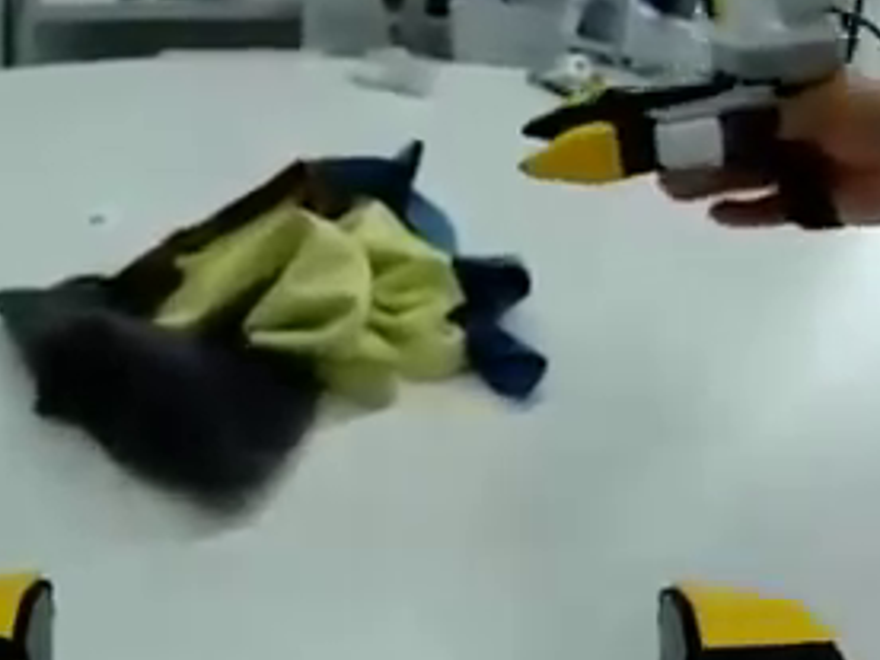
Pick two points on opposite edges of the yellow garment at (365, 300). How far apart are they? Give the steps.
Real span ≈ 15.4 cm
Endpoints: (216, 242), (460, 337)
Apparent span = √((460 - 216)² + (337 - 242)²) = 262 px
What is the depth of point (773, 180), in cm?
31.7
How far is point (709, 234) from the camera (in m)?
0.736
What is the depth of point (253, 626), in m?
0.238
